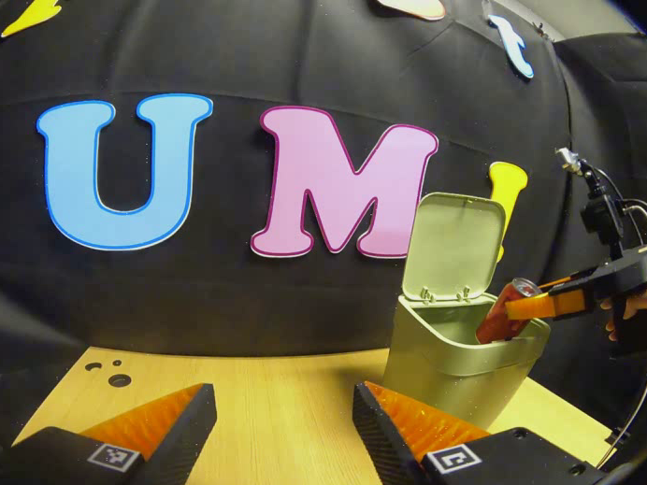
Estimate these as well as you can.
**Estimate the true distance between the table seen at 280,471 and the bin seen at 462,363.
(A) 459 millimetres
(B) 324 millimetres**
B

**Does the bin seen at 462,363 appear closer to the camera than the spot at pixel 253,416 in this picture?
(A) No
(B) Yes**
B

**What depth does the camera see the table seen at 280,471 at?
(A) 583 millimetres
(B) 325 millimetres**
B

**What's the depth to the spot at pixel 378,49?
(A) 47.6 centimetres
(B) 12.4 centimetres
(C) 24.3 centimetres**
A

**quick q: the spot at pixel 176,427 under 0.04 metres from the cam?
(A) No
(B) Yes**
A

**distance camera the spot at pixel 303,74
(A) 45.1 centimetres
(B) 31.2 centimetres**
A

